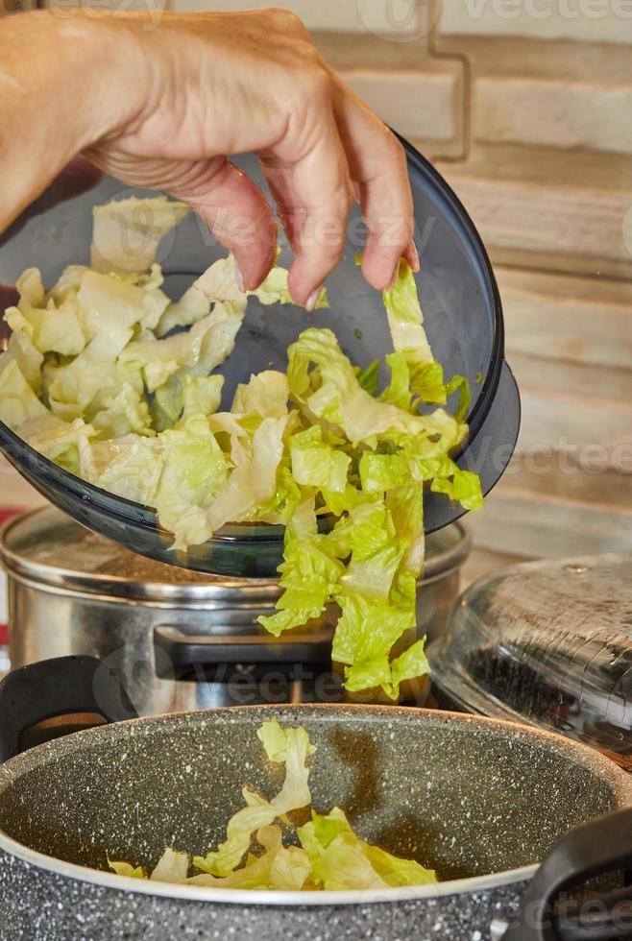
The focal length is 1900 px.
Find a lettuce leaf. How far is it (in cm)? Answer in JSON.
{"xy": [264, 809], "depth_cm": 70.1}
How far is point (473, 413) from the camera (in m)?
0.757
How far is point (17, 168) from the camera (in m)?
0.631
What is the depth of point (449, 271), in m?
0.808
